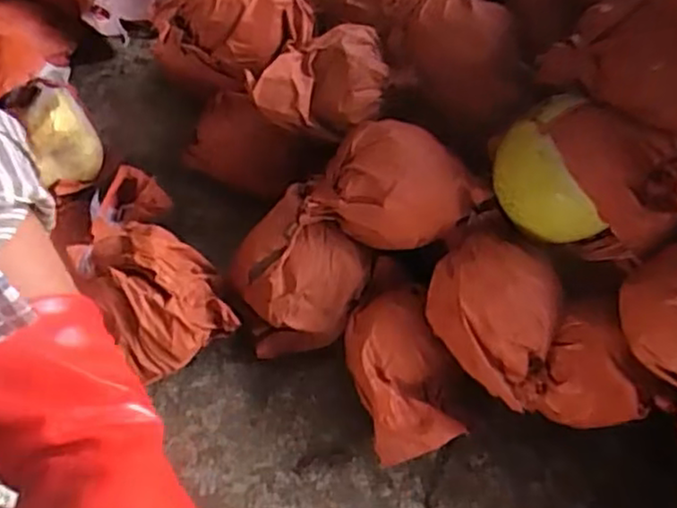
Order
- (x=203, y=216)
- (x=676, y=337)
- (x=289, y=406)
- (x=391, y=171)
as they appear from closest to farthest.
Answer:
(x=676, y=337) → (x=391, y=171) → (x=289, y=406) → (x=203, y=216)

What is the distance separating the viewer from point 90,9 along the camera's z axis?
649 mm

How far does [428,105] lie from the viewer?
20.82 inches

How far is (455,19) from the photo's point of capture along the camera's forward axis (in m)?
0.506

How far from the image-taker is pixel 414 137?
0.485m

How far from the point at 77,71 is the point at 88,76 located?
0.012 meters

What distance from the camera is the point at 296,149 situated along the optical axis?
1.923 feet

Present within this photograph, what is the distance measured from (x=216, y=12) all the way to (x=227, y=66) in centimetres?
4.1

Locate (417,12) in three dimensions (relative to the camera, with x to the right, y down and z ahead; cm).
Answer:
(5.9, -17.9, 51.7)

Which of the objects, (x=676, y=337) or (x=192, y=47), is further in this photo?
(x=192, y=47)

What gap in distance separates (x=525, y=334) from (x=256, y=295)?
0.188 m

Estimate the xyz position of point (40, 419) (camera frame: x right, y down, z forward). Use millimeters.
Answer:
(-96, 53, 225)

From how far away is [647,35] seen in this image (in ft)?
1.378

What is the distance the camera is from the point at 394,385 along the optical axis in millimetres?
473

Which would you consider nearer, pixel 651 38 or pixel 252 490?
pixel 651 38

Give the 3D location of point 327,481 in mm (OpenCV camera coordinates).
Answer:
(-8, 162, 498)

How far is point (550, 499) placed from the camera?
493 millimetres

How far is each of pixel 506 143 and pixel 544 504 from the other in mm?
254

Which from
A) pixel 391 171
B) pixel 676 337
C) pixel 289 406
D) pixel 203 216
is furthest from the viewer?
pixel 203 216

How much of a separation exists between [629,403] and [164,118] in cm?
49.3

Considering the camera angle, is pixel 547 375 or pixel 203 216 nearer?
pixel 547 375

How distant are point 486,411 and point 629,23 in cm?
28.2

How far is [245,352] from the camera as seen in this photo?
0.550 meters
